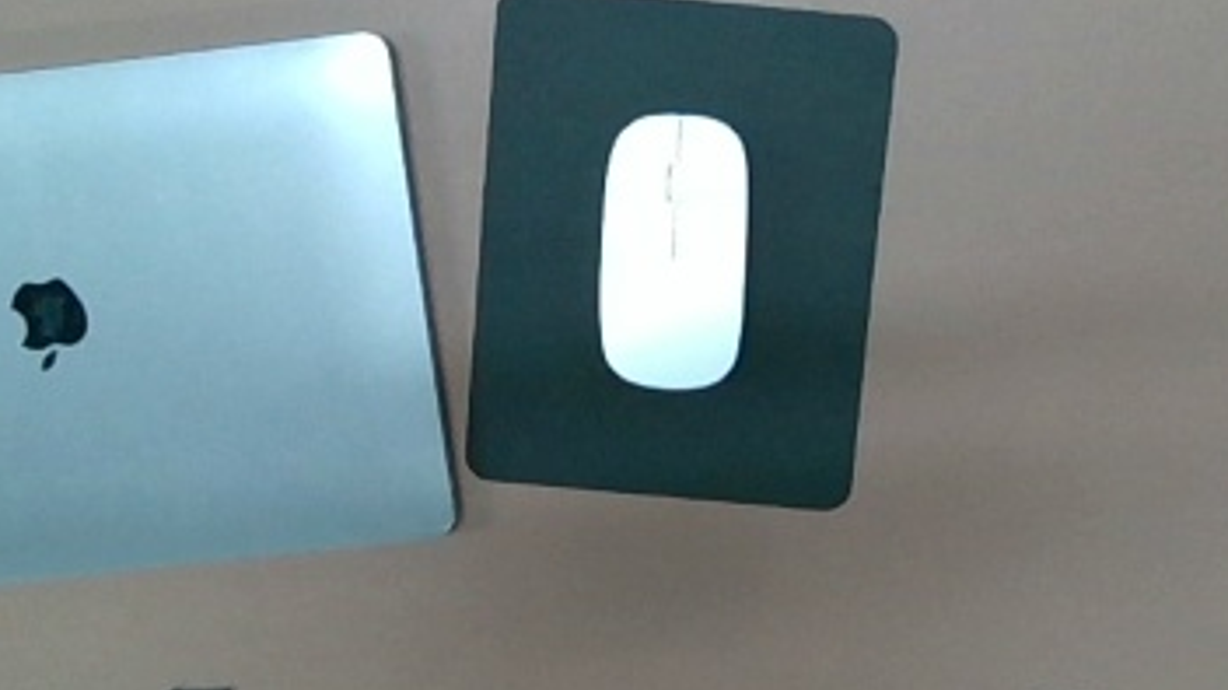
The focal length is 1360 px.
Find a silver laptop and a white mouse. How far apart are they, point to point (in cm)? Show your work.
Silver laptop: at (92, 320), depth ≈ 55.4 cm
White mouse: at (673, 201), depth ≈ 55.6 cm
Difference across the image ≈ 24.4 cm
Depth difference = 55.6 - 55.4 = 0.2 cm
Straight-line distance = sqrt(difference across the image^2 + depth difference^2) = sqrt(24.4^2 + 0.2^2) = 24.4 cm
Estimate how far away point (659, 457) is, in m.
0.57
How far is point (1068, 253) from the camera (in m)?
0.56
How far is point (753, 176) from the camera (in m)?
0.56
